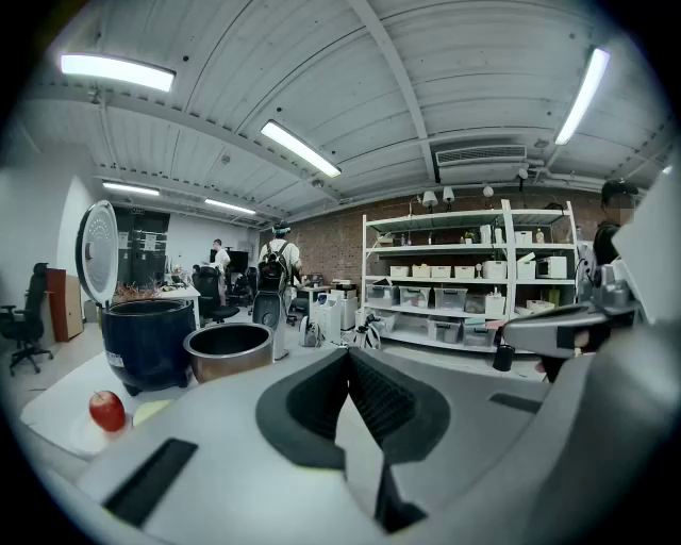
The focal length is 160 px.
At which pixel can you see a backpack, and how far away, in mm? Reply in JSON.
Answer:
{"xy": [278, 266], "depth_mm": 1628}

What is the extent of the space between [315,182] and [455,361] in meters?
3.292

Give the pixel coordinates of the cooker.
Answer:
(148,342)

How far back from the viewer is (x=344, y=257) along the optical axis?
136.12 inches

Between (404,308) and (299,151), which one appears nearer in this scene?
(299,151)

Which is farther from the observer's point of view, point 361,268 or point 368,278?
point 361,268

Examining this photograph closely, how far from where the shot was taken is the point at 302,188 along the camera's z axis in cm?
320.1

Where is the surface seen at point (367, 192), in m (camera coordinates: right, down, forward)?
(0.495, -1.742, 3.331)

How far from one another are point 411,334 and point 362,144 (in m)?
2.868

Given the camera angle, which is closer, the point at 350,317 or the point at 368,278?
the point at 368,278

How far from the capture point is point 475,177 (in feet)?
5.991

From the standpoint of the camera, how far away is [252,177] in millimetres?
2634

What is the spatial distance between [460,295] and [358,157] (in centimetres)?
244.6

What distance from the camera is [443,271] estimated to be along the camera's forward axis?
183.6cm

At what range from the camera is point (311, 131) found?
1.678 metres

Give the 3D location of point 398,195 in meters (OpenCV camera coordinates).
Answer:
(0.993, -1.407, 2.755)

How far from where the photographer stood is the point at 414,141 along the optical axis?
1.627 metres

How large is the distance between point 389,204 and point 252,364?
319.6 cm

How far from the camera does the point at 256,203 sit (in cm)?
371.8
